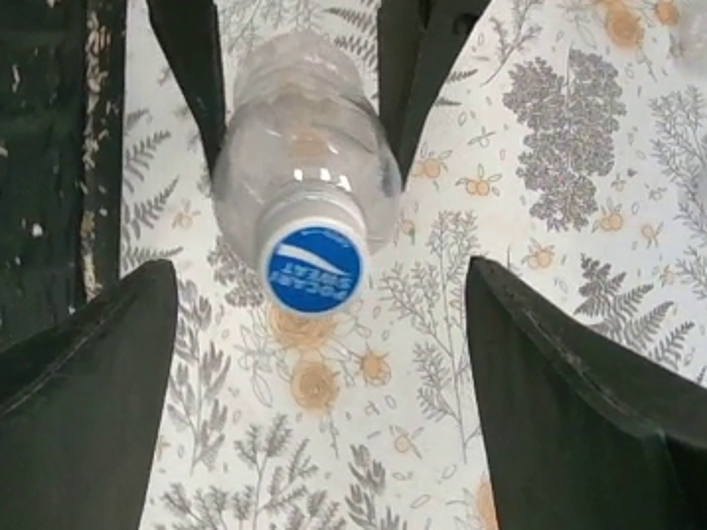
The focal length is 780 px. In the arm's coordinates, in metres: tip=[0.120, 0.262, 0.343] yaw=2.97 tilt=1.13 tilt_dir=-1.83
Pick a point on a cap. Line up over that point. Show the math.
Cap: at (314, 267)
Where the gripper would land: (285, 299)
Gap right in the picture ≈ 0.007 m
Gap up in the picture ≈ 0.007 m
Picture right, in the arm's axes = (cos(yaw), sin(yaw)) = (cos(2.97), sin(2.97)) = (-0.985, 0.171)
Picture up, in the arm's axes = (-sin(yaw), cos(yaw)) = (-0.171, -0.985)
Move = gap right * picture right + gap up * picture up = 0.007 * (-0.985, 0.171) + 0.007 * (-0.171, -0.985) = (-0.008, -0.006) m
Target = tip + move = (0.120, 0.262) + (-0.008, -0.006) = (0.112, 0.256) m
Distance to move = sqrt((-0.008)^2 + (-0.006)^2) = 0.010 m
Lined up before moving (within 0.02 m)? 0.010 < 0.02, so yes
